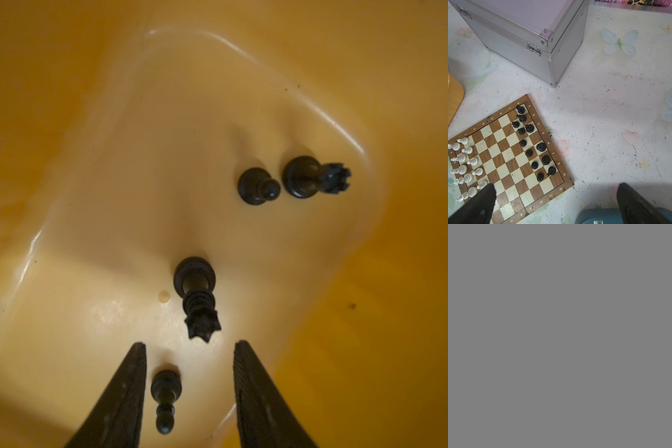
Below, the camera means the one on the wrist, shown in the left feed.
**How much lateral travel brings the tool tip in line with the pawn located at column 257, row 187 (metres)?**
For the pawn located at column 257, row 187: 0.027 m right.

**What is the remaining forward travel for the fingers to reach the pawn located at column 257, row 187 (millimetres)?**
About 32 mm, forward only.

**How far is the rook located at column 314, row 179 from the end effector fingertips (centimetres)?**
About 8.0 cm straight-line.

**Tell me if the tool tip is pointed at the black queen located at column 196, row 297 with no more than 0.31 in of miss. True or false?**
False.

